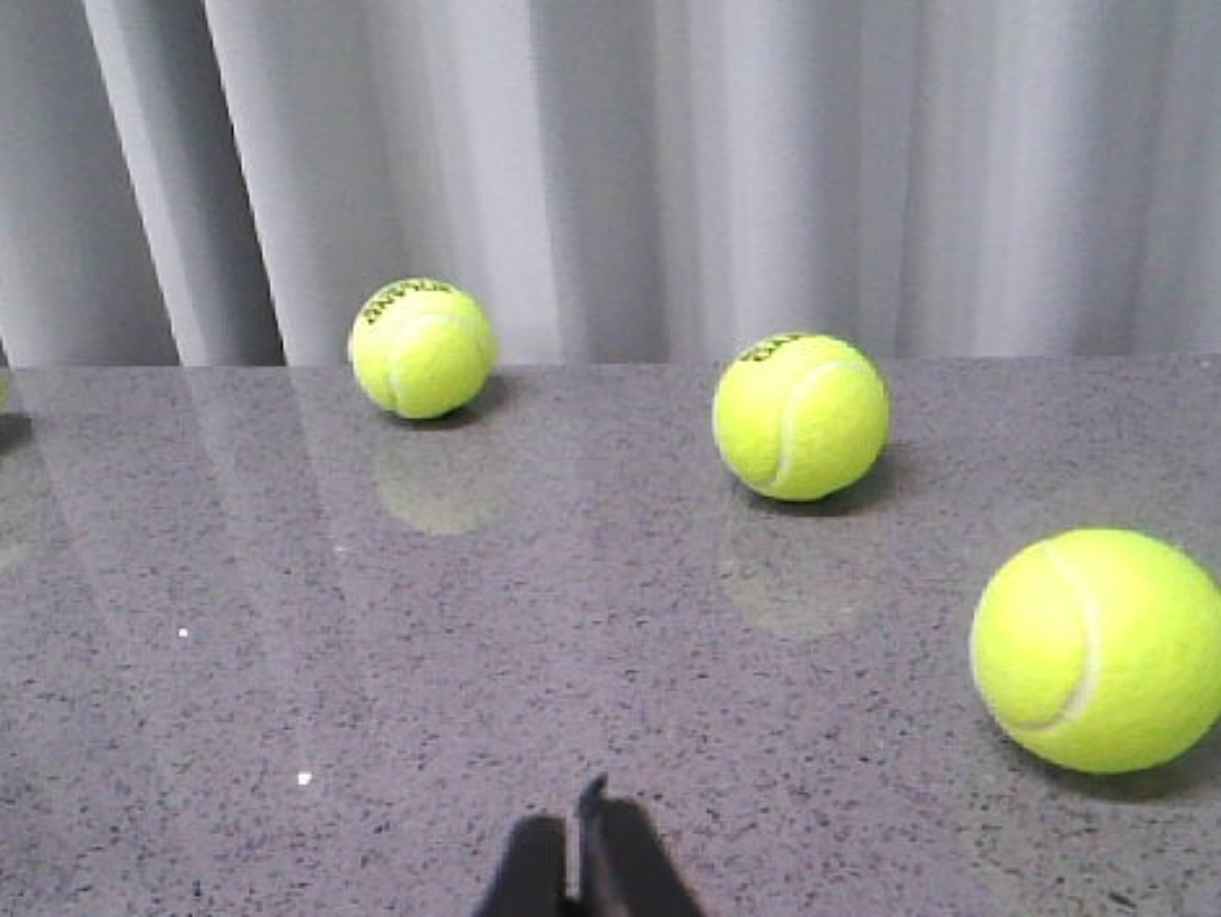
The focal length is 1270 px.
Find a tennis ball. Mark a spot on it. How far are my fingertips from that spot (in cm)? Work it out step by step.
Where the fingertips would meet: at (584, 902), depth ~ 11.7 cm
Tennis ball: at (1105, 650), depth ~ 31.9 cm
Ahead = object depth - fingertip depth = 31.9 - 11.7 = 20.2 cm
Right of the fingertips ~ 13.1 cm
Down from the fingertips ~ -0.9 cm
Total distance = sqrt(ahead**2 + right**2 + down**2) = sqrt(20.2**2 + 13.1**2 + (-0.9)**2) = 24.1 cm
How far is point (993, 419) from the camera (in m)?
0.553
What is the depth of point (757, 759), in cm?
36.8
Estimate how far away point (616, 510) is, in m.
0.515
